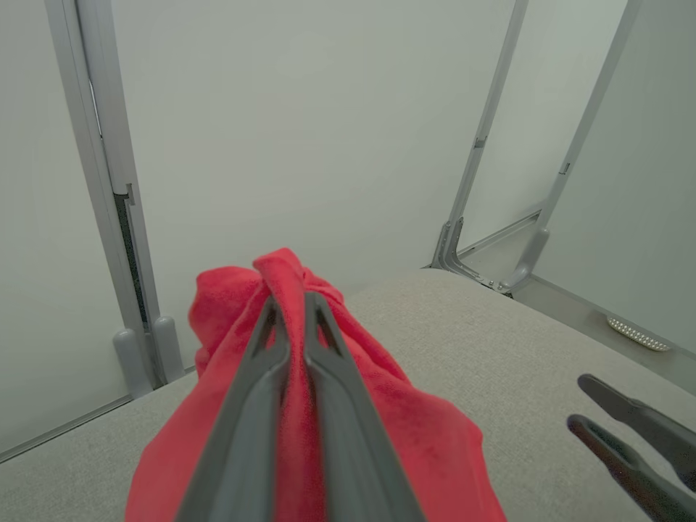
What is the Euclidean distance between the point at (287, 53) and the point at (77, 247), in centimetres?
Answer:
Estimated: 45.9 centimetres.
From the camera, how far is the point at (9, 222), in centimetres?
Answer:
Depth: 40.3 centimetres.
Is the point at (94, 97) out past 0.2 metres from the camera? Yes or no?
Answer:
yes
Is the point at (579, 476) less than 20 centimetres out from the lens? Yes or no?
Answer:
no
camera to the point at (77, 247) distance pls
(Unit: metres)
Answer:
Its depth is about 0.478 metres.
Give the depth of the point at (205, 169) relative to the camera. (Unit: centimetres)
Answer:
Its depth is about 57.6 centimetres.
